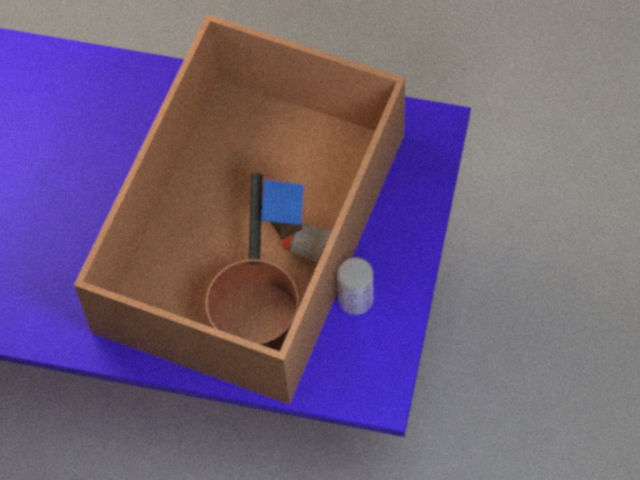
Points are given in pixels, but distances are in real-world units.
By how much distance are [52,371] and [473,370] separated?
93.0cm

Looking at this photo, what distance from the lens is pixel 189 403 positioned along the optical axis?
4133mm

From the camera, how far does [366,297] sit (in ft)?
11.372

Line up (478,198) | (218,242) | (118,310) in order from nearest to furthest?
(118,310) → (218,242) → (478,198)

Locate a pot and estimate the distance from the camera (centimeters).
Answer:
(253, 290), 354.6 centimeters

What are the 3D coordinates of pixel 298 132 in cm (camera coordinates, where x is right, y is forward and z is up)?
(-4.2, 369.4, 21.1)

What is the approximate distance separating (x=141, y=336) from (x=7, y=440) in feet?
2.650

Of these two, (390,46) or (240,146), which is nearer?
(240,146)

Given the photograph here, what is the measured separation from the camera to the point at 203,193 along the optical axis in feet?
11.950

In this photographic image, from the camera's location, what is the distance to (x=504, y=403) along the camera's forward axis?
161.84 inches

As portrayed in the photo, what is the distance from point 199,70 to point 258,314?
48.2cm

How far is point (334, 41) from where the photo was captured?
4.520 metres

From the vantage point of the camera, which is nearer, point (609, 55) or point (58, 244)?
point (58, 244)

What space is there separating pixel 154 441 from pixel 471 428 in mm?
689

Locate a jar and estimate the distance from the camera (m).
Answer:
(308, 242), 3.524 m

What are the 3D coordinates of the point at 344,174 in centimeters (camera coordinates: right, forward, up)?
(4.7, 365.1, 12.7)

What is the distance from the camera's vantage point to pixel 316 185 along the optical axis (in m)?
3.642

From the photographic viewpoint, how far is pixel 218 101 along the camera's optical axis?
3.729m

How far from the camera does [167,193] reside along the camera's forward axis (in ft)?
11.958
